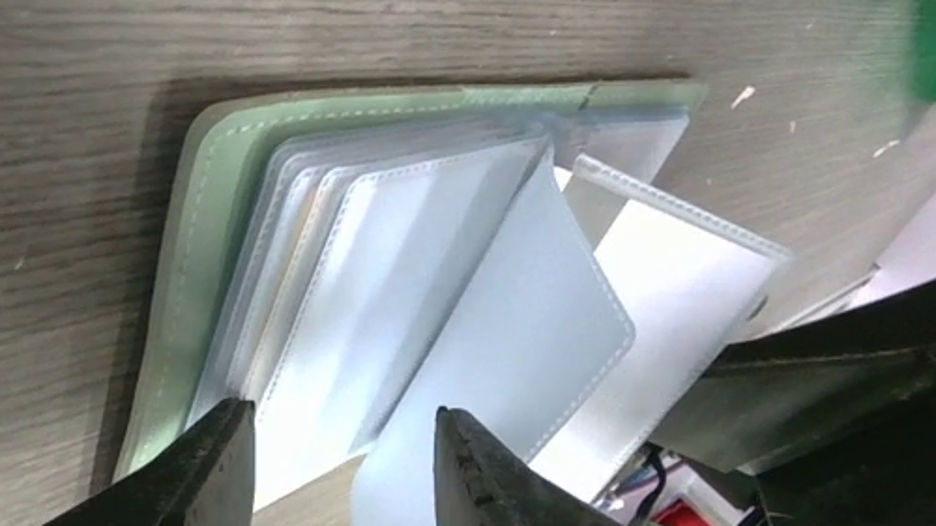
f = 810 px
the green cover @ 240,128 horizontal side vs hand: Left
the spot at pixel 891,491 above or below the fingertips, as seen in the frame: Below
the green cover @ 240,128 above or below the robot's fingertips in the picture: Above
